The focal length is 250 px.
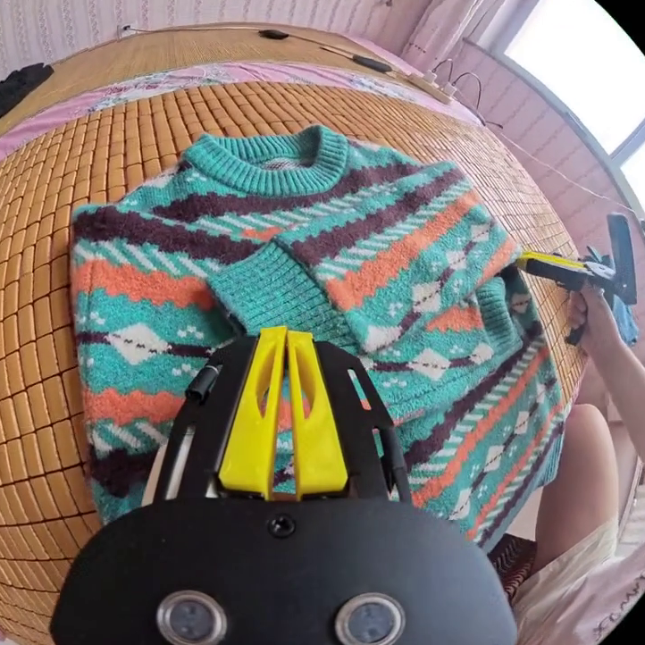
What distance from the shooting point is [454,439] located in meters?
0.23

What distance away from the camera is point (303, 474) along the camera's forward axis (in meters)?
0.06

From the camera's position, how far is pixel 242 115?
1.041 feet

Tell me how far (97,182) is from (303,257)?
0.935 ft

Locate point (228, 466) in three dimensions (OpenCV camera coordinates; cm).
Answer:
(-2.5, 4.0, 5.9)

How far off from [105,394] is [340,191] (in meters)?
0.32

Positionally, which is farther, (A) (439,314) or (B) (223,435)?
(A) (439,314)

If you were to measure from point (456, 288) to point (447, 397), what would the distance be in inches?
4.52

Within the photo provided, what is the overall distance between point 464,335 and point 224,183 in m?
0.31

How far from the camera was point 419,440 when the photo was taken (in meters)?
0.21

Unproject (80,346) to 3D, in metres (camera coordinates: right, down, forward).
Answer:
(-0.172, 0.016, 0.126)

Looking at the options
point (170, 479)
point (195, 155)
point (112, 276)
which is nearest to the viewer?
point (170, 479)

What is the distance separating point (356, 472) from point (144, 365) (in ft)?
0.52

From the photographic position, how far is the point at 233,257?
199 millimetres

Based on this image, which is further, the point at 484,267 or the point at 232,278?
the point at 484,267

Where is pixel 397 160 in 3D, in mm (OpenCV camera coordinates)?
(119, -246, 334)

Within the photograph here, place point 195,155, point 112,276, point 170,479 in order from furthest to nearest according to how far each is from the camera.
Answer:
point 195,155 > point 112,276 > point 170,479

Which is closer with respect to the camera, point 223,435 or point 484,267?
point 223,435

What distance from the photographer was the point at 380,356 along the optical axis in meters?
0.22

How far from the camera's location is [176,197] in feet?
0.68

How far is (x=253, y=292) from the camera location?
184 millimetres

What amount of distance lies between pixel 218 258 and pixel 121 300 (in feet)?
0.28

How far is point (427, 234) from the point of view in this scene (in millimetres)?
269
